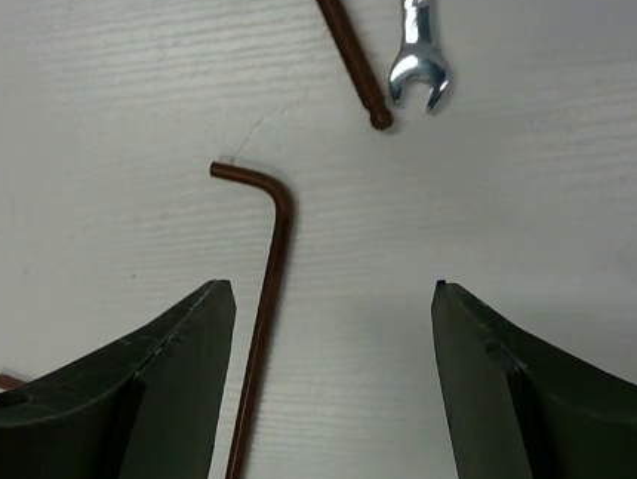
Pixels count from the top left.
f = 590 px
1. Would pixel (x=412, y=129) be more than 50cm from the camera in this shot? Return a boolean.
false
2. How far does pixel (x=328, y=476) lie from the point of view of this shot? I need it in cm.
22cm
3. How distant is pixel (x=177, y=248) from pixel (x=31, y=215)? I need it in cm.
7cm
4. Camera-to-pixel (x=62, y=149) range? I need it in cm.
23cm
5. Does the gap between the lens and pixel (x=31, y=215) exceed 10cm? Return a boolean.
true
6. Pixel (x=428, y=159) is how far from the camera? I need it in cm.
20cm
